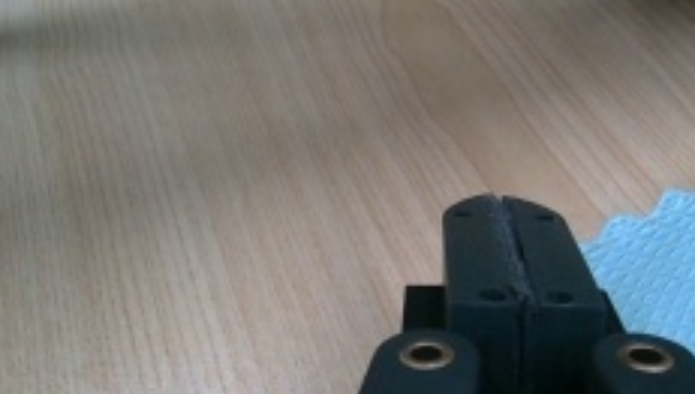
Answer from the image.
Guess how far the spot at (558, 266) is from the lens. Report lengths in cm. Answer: Around 8.3 cm.
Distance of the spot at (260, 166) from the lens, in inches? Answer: Around 6.5 in.
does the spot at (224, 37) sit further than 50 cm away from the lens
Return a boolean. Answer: False
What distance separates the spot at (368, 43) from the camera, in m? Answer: Around 0.189 m.
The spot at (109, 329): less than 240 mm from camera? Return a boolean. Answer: True
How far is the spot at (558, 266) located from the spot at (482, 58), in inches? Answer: Around 4.3 in.
